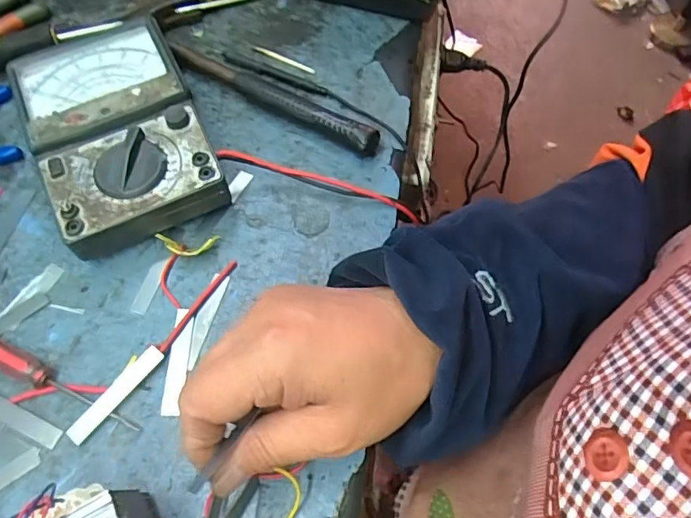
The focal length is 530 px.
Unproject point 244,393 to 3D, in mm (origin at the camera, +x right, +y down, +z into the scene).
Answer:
(-43, 57, 226)

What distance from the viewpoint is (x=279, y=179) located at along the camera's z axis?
388 millimetres

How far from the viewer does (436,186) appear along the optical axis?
137.6 cm

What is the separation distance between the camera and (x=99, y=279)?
35.5 cm

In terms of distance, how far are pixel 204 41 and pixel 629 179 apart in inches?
14.20

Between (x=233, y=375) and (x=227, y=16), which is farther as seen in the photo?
(x=227, y=16)

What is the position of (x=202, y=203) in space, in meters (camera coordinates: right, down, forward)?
(-0.096, -0.037, 0.356)

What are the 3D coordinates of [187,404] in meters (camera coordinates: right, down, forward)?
(-0.068, 0.063, 0.229)

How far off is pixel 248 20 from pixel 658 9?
1721mm

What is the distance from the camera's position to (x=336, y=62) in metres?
0.45

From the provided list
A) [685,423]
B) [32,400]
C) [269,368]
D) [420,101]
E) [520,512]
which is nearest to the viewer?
[685,423]

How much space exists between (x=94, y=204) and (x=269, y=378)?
0.19 metres

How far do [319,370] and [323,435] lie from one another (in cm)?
3.2

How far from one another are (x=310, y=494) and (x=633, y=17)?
1868 mm

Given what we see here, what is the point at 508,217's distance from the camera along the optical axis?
30.8cm

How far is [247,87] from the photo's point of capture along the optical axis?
16.32 inches

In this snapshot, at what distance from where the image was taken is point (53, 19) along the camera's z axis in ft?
1.61

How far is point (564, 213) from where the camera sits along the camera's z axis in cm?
31.8

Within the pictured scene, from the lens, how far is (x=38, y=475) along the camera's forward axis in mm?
297

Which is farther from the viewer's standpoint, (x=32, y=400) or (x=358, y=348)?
(x=32, y=400)

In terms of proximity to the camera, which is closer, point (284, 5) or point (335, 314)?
point (335, 314)

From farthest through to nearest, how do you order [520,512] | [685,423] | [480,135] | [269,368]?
[480,135]
[520,512]
[269,368]
[685,423]

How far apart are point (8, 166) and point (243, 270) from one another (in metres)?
0.21
